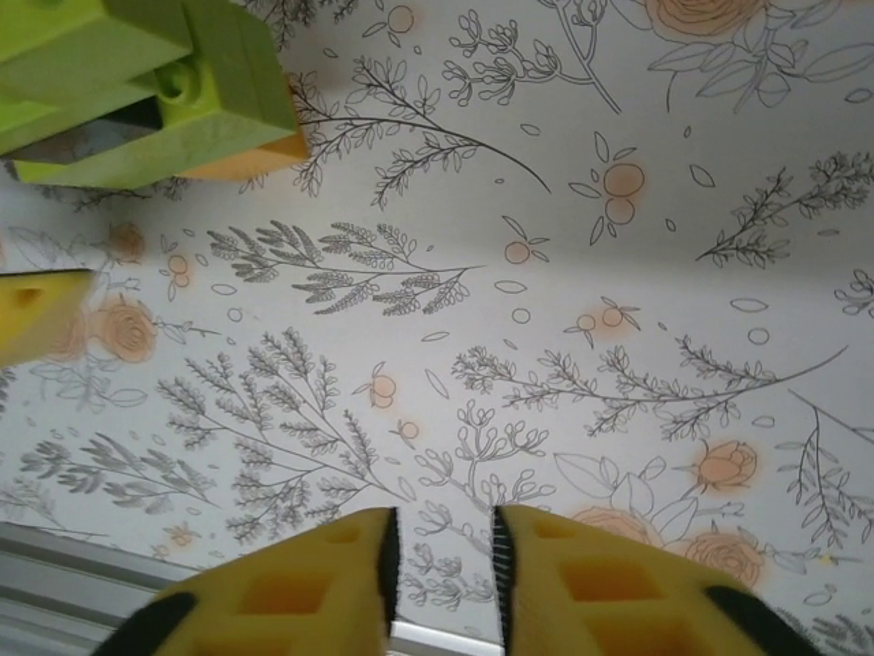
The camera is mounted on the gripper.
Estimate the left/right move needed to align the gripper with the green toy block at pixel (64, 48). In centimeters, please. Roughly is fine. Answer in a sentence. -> The lateral shift required before the jaws line up with the green toy block at pixel (64, 48) is 7 cm left.
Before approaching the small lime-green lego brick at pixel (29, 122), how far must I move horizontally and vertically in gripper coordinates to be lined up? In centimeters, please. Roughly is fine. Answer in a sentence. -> In the tool frame, pointing the fingers straight at the small lime-green lego brick at pixel (29, 122) calls for a shift of 9 cm left and 6 cm up.
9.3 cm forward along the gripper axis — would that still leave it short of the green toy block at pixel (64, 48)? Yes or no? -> no
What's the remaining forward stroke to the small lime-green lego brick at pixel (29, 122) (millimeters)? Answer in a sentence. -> Along where the gripper points, the separation between its tips and the small lime-green lego brick at pixel (29, 122) is 55 mm.
